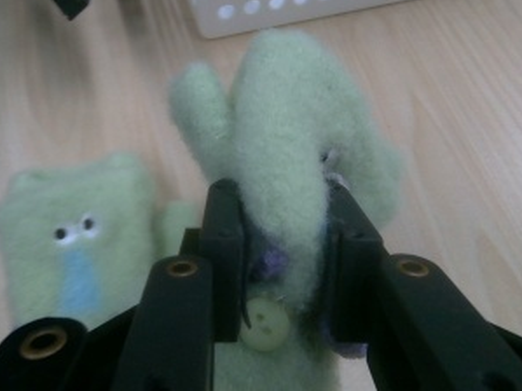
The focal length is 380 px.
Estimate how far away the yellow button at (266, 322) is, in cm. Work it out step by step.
Physical size ≈ 1.1 cm
Edges: (260, 349), (272, 301)
Size in pixels = √((272 − 260)² + (349 − 301)²) = 49 px
Distance = focal length × physical size ÷ size in pixels = 380 × 1.1 ÷ 49 = 8.5 cm
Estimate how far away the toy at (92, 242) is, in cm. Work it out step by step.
Physical size ≈ 7.8 cm
Edges: (5, 259), (192, 223)
Size in pixels = √((192 − 5)² + (259 − 223)²) = 190 px
Distance = focal length × physical size ÷ size in pixels = 380 × 7.8 ÷ 190 = 15.6 cm
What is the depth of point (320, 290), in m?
0.08
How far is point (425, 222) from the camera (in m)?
0.19
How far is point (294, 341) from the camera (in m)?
0.09
